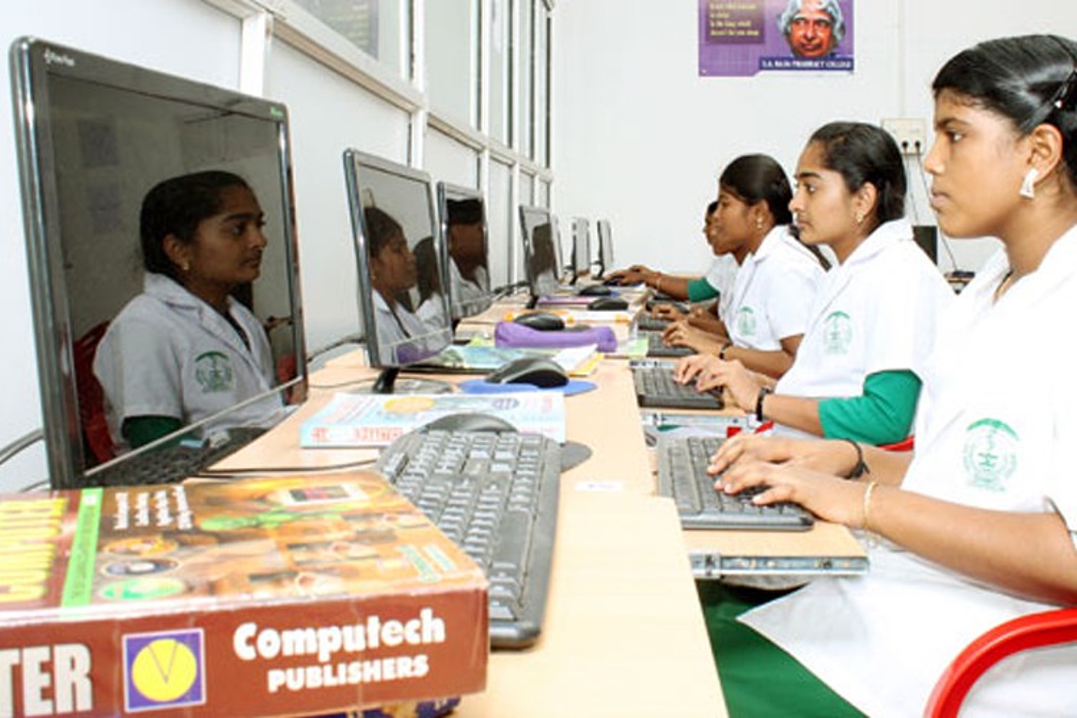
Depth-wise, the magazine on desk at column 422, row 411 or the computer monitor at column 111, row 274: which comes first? The computer monitor.
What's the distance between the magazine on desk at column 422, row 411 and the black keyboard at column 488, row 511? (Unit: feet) About 1.3 ft.
